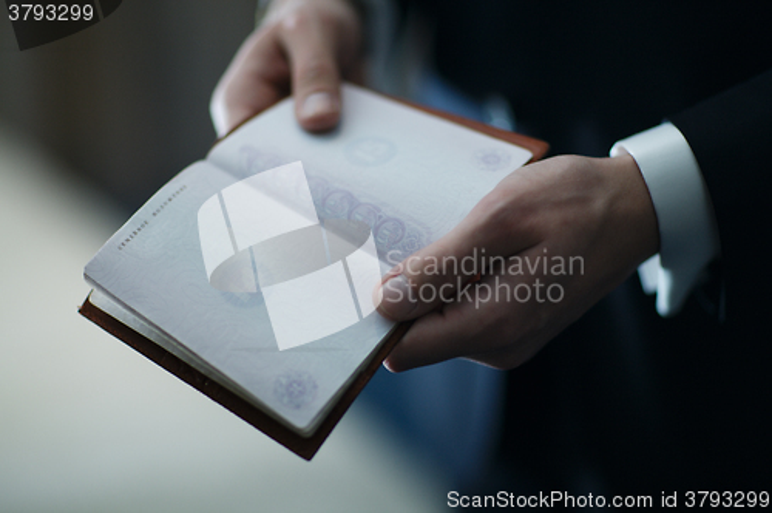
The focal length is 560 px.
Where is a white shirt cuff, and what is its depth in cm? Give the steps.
Location: (673, 215)
Opposite edges: (663, 124), (677, 312)
Size in the image = sqrt((677 - 663)**2 + (312 - 124)**2) = 189 px
Actual size ~ 9.0 cm
Distance = focal length * actual size / size in the image = 560 * 9.0 / 189 = 26.7 cm
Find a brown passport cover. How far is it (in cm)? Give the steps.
Location: (255, 411)
Opposite edges: (204, 393), (547, 147)
Size in the image = sqrt((547 - 204)**2 + (393 - 147)**2) = 422 px
Actual size ~ 17.8 cm
Distance = focal length * actual size / size in the image = 560 * 17.8 / 422 = 23.6 cm
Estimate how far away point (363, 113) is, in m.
0.335
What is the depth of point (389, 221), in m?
0.269
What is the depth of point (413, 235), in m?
0.264
